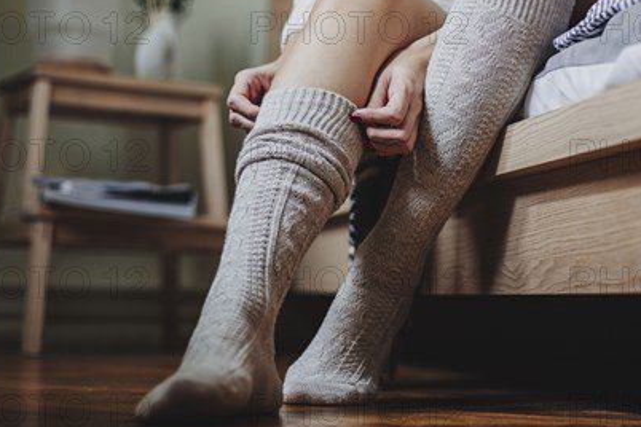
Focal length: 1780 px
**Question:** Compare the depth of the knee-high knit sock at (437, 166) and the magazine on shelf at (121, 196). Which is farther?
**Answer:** magazine on shelf

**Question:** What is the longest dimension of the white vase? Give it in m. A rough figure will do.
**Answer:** 0.1

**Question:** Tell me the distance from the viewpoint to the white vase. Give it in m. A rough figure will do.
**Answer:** 3.1

